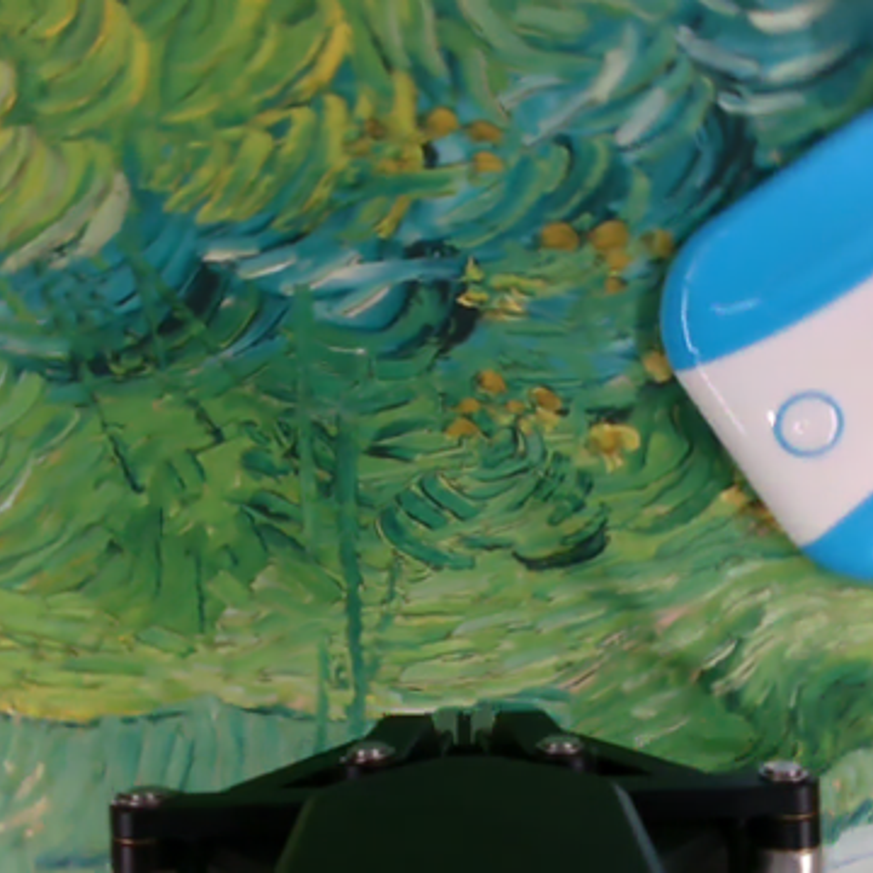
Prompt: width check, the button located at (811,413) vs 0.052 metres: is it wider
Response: No

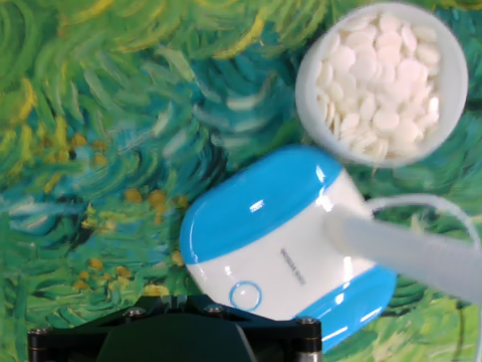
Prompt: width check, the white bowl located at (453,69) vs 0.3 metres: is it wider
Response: No

